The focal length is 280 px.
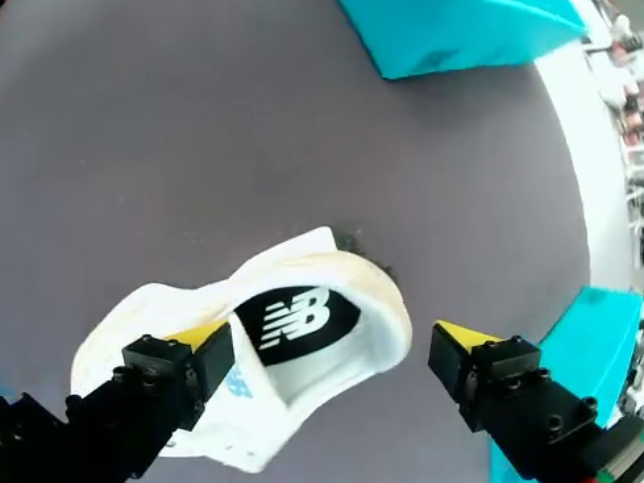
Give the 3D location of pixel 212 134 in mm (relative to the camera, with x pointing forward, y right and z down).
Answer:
(205, -91, -87)

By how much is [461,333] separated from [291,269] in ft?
0.282

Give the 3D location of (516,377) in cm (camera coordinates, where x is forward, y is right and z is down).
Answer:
(5.8, 5.5, 4.1)

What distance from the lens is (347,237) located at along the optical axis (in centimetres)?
23.3

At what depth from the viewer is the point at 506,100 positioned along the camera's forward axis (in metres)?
0.272

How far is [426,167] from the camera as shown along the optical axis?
9.72 inches

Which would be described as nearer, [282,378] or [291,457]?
[282,378]

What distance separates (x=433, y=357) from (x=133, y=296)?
0.213 meters

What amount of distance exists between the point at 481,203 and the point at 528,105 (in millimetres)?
200

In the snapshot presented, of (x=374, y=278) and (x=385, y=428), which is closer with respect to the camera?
(x=374, y=278)

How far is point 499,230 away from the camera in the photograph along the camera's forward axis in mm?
273

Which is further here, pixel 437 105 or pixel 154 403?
pixel 437 105

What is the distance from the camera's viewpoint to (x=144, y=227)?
196 millimetres

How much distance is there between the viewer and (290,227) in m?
0.223

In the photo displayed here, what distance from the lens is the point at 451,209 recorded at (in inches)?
10.06

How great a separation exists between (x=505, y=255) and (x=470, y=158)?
0.123 m

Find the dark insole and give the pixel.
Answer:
[293,327]

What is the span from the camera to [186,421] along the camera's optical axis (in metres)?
0.064
